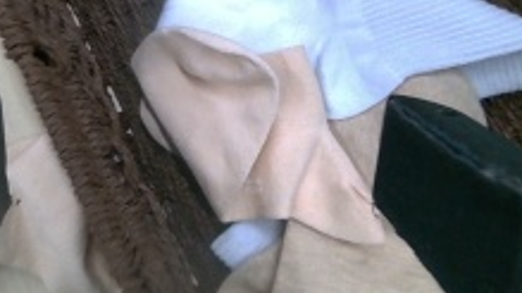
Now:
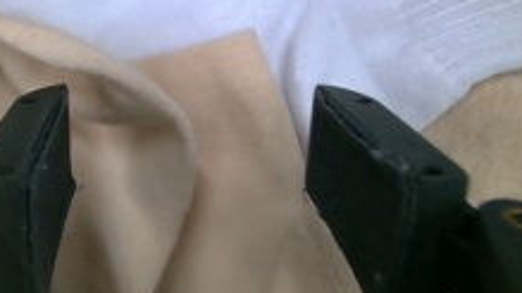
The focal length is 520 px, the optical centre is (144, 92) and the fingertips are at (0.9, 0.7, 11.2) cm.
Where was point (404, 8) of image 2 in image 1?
[375, 41]
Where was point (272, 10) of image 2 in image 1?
[311, 39]
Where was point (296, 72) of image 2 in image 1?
[322, 68]
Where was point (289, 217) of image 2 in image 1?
[317, 135]
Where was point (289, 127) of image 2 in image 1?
[318, 92]
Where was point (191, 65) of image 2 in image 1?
[274, 60]
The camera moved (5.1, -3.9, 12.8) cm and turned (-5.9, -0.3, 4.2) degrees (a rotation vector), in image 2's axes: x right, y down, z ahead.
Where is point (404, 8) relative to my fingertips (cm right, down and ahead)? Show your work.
Same point in image 1: (375, 41)
Lens distortion: small
With the camera's turn undone = (375, 41) rotated by (5.9, 0.3, -4.2) degrees = (376, -31)
Parallax in y = -31 - 8 = -39 px
Pixels from centre = -31 - 92 = -123 px
Depth = (focal length × move down - pixels from centre × move ahead) / parallax = (520 × (-3.9) - (-123) × 12.8) / (-39) = (-2028 - (-1574.4)) / (-39) = -453.6 / (-39) = 11.6 cm
Right of the camera = (x - centre x) × depth / focal length = (404 - 144) × 11.6 / 520 = 5.8 cm
Down from the camera = (y - centre y) × depth / focal length = (8 - 92) × 11.6 / 520 = -1.9 cm
Offset = (right, down, depth) - fingertips = (5.8, -1.9, 11.6) - (0.9, 0.7, 11.2) = (4.9, -2.6, 0.4) cm
Is that point where the fingertips would close? no
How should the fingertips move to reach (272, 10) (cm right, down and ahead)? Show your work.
Same point in image 1: (311, 39)
Lens distortion: small
With the camera's turn undone = (311, 39) rotated by (5.9, 0.3, -4.2) degrees = (311, -28)
Parallax in x = 311 - 272 = 39 px
Pixels from centre = 311 - 144 = 167 px
Depth = (focal length × move right - pixels from centre × move ahead) / parallax = (520 × 5.1 - 167 × 12.8) / 39 = (2652 - 2137.6) / 39 = 514.4 / 39 = 13.2 cm
Right of the camera = (x - centre x) × depth / focal length = (272 - 144) × 13.2 / 520 = 3.2 cm
Down from the camera = (y - centre y) × depth / focal length = (10 - 92) × 13.2 / 520 = -2.1 cm
Offset = (right, down, depth) - fingertips = (3.2, -2.1, 13.2) - (0.9, 0.7, 11.2) = (2.3, -2.8, 2.0) cm
Is that point where the fingertips would close? no
